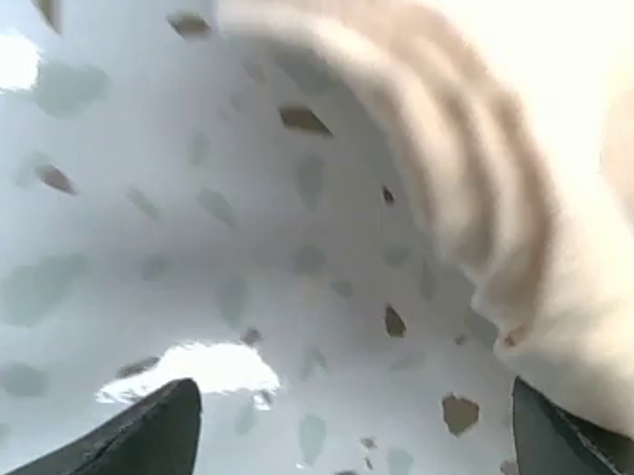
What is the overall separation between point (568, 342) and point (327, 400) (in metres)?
0.131

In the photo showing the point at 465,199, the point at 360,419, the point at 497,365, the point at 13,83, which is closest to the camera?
the point at 465,199

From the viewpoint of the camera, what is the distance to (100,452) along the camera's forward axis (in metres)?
0.103

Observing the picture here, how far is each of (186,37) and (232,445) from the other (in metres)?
0.121

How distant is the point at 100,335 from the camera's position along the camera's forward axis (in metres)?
0.200

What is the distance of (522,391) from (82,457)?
0.266 feet

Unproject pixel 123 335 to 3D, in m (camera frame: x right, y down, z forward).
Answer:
(-0.053, 0.027, 0.203)

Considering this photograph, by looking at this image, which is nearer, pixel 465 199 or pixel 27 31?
pixel 465 199

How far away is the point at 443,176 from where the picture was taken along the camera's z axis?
0.386 ft

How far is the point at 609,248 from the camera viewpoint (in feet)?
0.363

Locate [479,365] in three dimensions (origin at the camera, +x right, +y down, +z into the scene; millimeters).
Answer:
(62, 49, 261)

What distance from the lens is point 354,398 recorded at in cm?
23.8

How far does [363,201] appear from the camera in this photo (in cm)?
23.3

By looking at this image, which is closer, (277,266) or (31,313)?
(31,313)

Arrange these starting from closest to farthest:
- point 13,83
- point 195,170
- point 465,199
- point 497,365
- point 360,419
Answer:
point 465,199 < point 13,83 < point 195,170 < point 360,419 < point 497,365

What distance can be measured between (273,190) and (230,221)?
17 millimetres

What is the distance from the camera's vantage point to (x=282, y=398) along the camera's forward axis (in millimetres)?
226

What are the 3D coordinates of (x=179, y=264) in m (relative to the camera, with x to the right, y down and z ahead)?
(-0.039, 0.008, 0.208)

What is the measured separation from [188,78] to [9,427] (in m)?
0.105

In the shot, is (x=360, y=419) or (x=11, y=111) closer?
(x=11, y=111)

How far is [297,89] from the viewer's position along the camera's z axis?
0.722 feet

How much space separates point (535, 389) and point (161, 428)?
67 mm

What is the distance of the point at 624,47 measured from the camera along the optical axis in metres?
0.196
